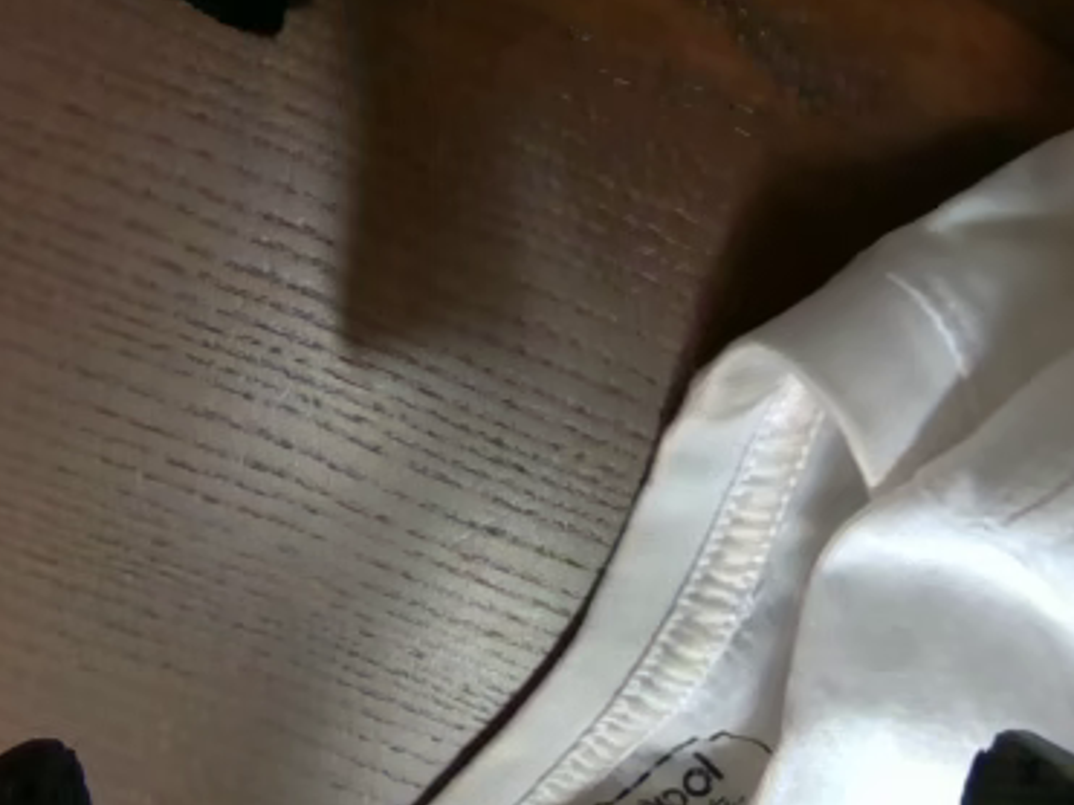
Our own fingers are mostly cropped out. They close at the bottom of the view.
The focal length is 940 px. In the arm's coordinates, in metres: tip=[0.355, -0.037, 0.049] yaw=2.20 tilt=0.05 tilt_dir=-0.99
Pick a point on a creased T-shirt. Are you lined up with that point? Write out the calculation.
Creased T-shirt: pixel (1046, 499)
Spot straight below the gripper: (541, 500)
Offset right in the picture ≈ 0.061 m
Offset up in the picture ≈ 0.020 m
Picture right, in the arm's axes = (cos(yaw), sin(yaw)) = (cos(2.20), sin(2.20)) = (-0.589, 0.808)
Picture up, in the arm's axes = (-sin(yaw), cos(yaw)) = (-0.808, -0.589)
Move = offset right × picture right + offset up × picture up = 0.061 × (-0.589, 0.808) + 0.020 × (-0.808, -0.589) = (-0.052, 0.038) m
Goal = tip + move = (0.355, -0.037) + (-0.052, 0.038) = (0.303, 0.001) m
Distance to move = √((-0.052)² + 0.038²) = 0.064 m
Lined up (within 0.02 m)? 0.064 ≥ 0.02, so no
